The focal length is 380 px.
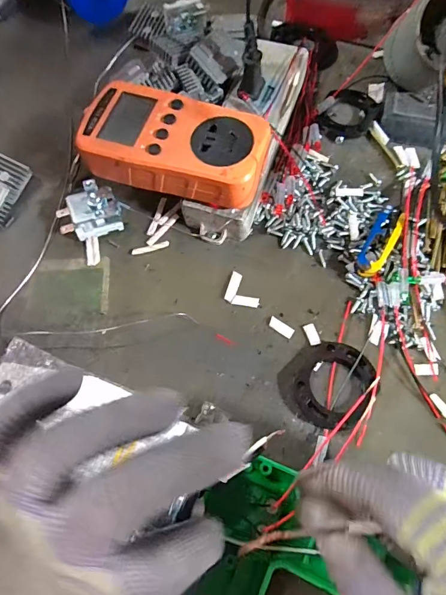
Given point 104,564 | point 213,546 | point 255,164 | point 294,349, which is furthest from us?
point 294,349

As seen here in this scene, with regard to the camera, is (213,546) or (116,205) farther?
(116,205)

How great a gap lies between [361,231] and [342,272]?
0.039 metres

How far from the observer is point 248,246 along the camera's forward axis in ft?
0.986

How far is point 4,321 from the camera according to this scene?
27.9 cm

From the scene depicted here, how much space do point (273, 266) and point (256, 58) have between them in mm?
157

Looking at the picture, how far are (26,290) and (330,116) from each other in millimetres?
298

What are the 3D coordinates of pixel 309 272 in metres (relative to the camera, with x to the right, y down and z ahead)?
(0.067, -0.019, 0.294)

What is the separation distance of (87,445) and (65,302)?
177 mm

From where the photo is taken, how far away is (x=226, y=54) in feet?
1.011

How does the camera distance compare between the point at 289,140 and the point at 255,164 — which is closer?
the point at 255,164

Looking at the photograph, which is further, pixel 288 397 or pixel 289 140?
pixel 289 140

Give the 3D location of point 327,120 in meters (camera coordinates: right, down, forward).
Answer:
(0.093, -0.158, 0.339)

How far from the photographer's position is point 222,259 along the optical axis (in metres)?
0.295

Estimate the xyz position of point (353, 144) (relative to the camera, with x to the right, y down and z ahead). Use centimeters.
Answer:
(11.5, -13.5, 33.4)

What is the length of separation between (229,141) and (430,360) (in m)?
0.205

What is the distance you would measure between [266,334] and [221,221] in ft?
0.299

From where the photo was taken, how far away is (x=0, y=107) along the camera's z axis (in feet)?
1.167

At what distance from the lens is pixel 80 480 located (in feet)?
0.422

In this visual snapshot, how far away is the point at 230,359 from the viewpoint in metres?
0.267

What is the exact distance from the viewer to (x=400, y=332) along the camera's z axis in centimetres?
27.1

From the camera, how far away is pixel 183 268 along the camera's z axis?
0.967ft

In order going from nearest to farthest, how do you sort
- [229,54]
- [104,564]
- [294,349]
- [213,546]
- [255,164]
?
[104,564]
[213,546]
[255,164]
[294,349]
[229,54]
